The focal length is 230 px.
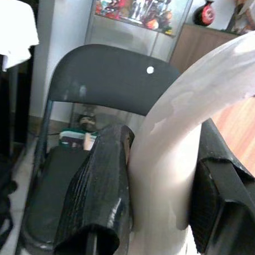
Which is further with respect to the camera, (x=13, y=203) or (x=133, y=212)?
(x=13, y=203)

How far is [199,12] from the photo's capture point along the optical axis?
1.179 m

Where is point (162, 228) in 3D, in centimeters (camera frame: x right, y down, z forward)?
(1.1, 3.1, 6.9)

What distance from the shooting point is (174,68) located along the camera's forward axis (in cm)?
70.4

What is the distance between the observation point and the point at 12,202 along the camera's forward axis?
940 millimetres

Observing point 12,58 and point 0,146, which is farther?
point 0,146

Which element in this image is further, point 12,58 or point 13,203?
point 13,203

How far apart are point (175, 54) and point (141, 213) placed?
3.753 ft

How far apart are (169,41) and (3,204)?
983mm

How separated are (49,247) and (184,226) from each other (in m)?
0.479

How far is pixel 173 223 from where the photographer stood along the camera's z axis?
6.9 centimetres

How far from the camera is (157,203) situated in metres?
0.066

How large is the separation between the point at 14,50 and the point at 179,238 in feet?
2.183

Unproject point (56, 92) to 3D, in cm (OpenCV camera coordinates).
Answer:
(-20.1, -9.8, 61.8)

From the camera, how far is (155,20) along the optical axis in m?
0.993

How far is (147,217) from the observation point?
0.224ft

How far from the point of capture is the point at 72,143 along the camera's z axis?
1022 millimetres
